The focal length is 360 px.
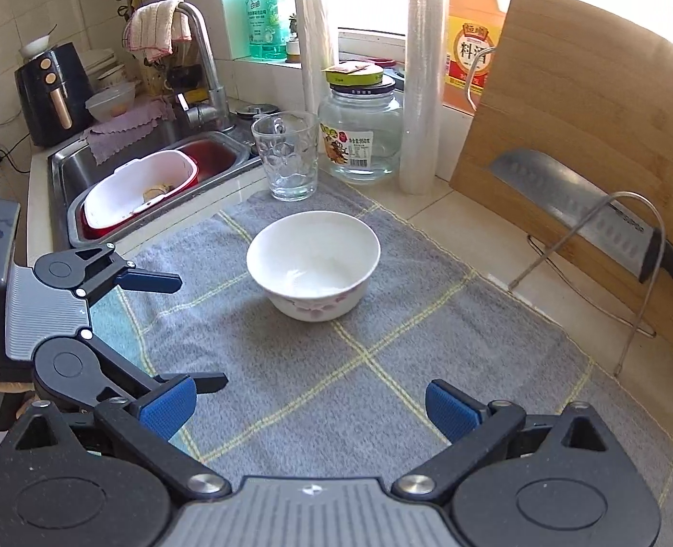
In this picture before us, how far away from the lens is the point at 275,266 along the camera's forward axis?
1.061ft

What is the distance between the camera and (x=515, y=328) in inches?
11.66

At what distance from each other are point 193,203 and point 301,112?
189 millimetres

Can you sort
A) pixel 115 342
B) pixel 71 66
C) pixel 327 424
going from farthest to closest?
pixel 71 66, pixel 115 342, pixel 327 424

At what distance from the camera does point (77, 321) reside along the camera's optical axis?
0.17 m

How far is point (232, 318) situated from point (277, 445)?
0.414ft

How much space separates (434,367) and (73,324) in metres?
0.26

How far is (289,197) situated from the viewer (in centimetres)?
43.5

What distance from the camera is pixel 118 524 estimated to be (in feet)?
0.11

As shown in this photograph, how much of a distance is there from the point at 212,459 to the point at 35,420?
0.20m

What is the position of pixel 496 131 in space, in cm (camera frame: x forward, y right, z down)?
(30.7, 15.8, -14.0)

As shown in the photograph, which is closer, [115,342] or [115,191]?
[115,342]

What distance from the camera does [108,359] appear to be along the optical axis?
0.17 m

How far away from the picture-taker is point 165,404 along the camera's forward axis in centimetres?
9.8

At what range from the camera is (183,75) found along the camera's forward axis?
0.81 meters

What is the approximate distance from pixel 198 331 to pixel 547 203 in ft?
1.12

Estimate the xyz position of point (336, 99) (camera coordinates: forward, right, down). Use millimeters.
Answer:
(412, 2, -219)

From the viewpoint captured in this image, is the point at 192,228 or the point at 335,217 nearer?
the point at 335,217

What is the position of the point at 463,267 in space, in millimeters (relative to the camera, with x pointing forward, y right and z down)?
(347, 128, -7)

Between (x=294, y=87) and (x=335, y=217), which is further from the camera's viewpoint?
(x=294, y=87)

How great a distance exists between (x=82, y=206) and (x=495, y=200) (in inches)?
25.13

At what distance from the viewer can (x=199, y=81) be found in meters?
0.83

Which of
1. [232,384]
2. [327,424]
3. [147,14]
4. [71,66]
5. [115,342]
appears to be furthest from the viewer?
[71,66]
